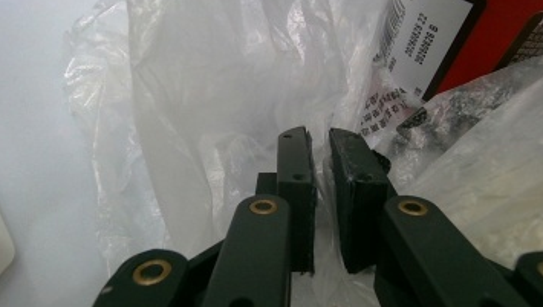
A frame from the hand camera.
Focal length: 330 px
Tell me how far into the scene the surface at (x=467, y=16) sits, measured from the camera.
It's roughly 9.5 cm from the lens.
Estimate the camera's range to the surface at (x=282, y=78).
Estimated at 14.5 cm.
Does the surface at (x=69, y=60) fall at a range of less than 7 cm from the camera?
No.
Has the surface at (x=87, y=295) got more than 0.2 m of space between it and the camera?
No.
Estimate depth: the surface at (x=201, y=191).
Estimated at 11.2 cm.
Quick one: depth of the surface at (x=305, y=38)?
Close to 15.5 cm.
